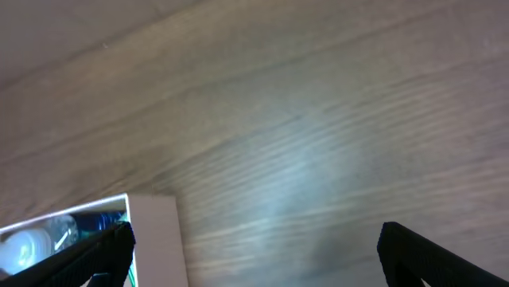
- Aligning with the box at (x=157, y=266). Lateral correction? Vertical correction?
- 10.5 centimeters left, 17.1 centimeters down
- Along the approach vector, what's the offset from the TCP to the box?
- approx. 12.8 centimeters
